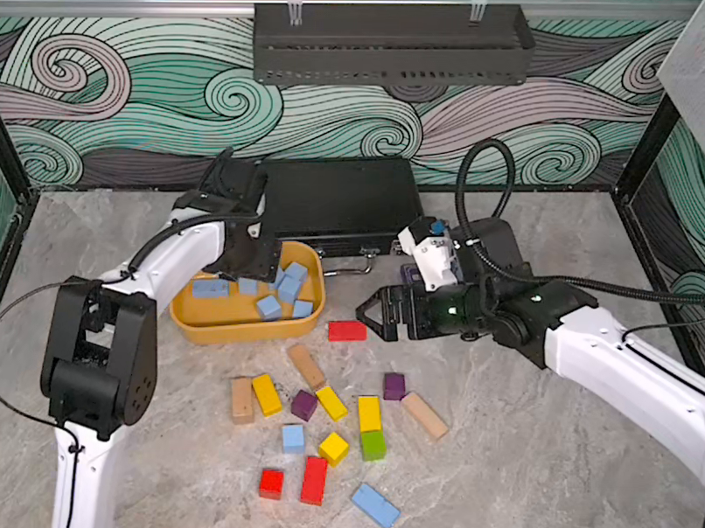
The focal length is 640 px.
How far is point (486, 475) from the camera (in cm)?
88.1
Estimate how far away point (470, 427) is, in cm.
92.7
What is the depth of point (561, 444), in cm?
91.4
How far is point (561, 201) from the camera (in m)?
1.22
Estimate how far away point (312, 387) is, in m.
0.96
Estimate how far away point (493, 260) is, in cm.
65.5
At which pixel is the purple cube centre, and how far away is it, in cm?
(304, 404), 93.1 cm
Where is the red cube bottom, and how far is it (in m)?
(271, 483), 0.867 m
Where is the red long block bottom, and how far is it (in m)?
(314, 468), 0.886 m
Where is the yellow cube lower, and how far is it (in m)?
(334, 448), 0.884 m
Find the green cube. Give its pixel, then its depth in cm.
(374, 447), 90.8 cm
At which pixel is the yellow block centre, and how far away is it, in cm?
(329, 401), 94.2 cm
